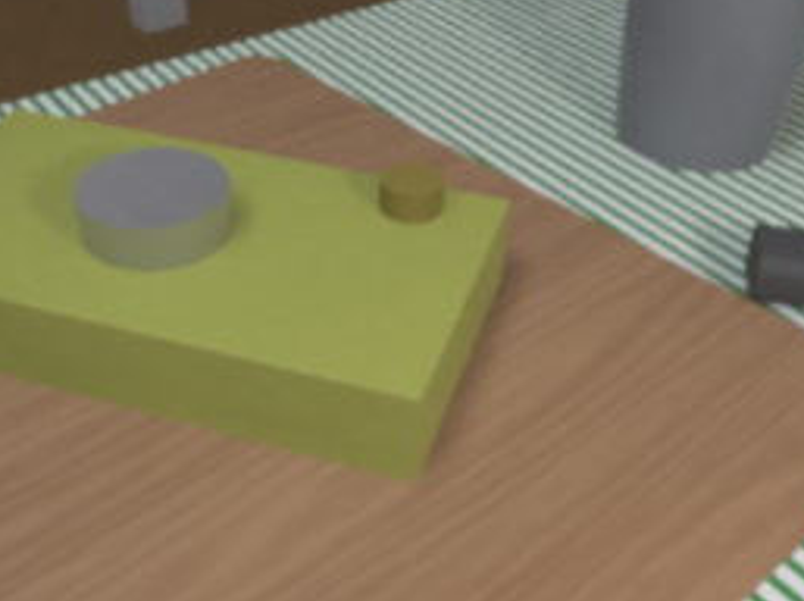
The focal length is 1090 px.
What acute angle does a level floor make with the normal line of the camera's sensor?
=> 37 deg
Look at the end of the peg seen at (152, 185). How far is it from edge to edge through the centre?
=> 5 cm
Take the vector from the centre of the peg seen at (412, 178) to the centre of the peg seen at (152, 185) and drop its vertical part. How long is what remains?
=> 9 cm
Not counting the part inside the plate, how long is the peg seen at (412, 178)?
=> 1 cm
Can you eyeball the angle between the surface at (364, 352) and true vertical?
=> 90 deg
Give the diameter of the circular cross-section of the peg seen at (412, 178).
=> 2 cm
